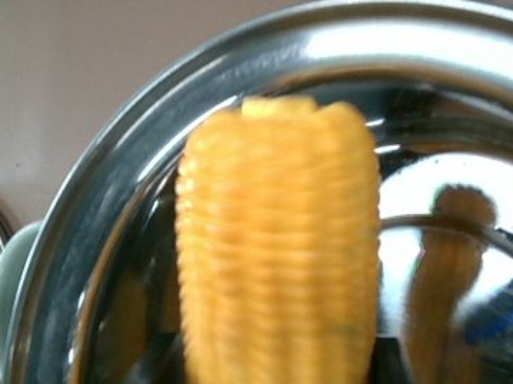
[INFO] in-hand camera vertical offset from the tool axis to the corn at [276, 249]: 0.043 meters up
